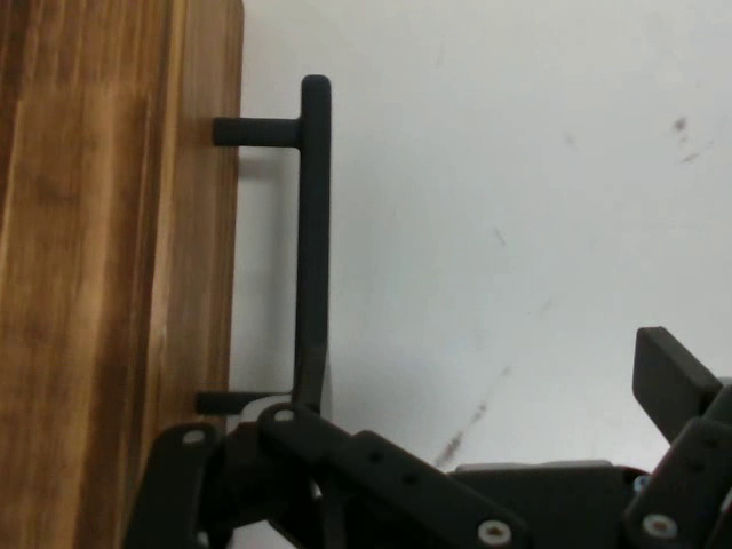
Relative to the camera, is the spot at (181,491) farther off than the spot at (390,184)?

No

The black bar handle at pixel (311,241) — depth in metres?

About 0.304 m

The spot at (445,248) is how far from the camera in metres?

About 0.375 m

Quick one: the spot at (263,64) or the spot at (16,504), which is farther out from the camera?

The spot at (263,64)

